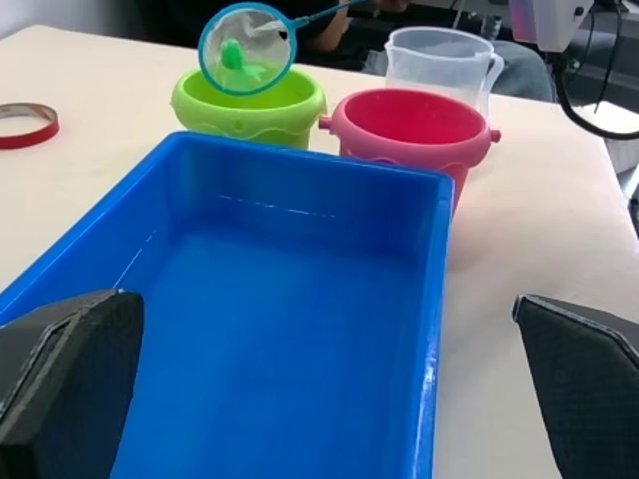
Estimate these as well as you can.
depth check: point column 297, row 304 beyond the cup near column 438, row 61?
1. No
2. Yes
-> 1. No
